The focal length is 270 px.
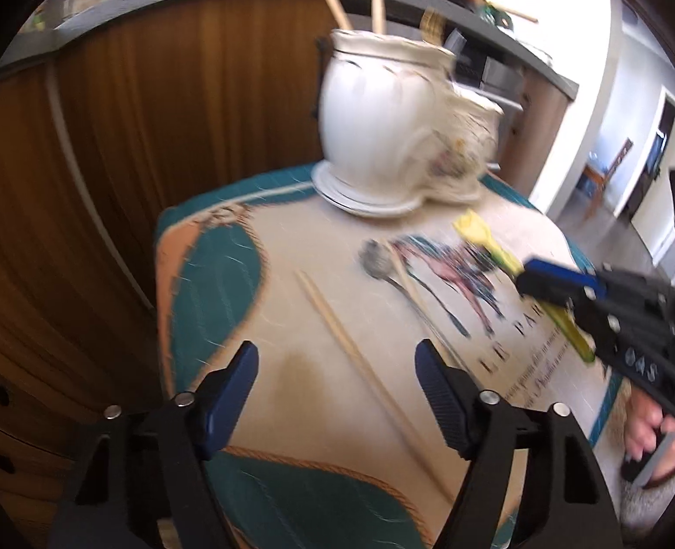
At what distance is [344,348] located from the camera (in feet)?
0.49

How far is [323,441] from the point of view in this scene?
0.11 meters

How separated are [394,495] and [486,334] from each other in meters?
0.12

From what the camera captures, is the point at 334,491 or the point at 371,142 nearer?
the point at 334,491

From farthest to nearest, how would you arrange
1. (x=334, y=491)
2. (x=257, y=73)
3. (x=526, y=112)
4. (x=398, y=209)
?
(x=526, y=112), (x=257, y=73), (x=398, y=209), (x=334, y=491)

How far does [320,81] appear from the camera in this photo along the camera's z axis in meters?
0.37

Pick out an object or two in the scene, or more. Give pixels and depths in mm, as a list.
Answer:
- chopstick [338,337]: 154 mm
- metal spoon [377,263]: 191 mm
- holder [381,123]: 149 mm

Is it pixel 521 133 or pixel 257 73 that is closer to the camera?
pixel 257 73

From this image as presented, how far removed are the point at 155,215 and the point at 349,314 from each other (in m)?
0.45

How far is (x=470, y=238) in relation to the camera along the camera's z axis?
0.514 feet

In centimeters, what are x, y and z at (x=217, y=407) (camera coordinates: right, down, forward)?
(-3.7, 4.0, 6.9)

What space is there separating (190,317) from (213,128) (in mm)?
354

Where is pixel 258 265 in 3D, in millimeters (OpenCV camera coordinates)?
(-55, -6, 180)

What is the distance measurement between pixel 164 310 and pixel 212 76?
356 millimetres

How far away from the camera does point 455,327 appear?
165mm

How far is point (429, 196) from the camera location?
0.23 meters

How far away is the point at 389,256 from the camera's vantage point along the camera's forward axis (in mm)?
199

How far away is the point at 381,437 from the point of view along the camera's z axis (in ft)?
0.38
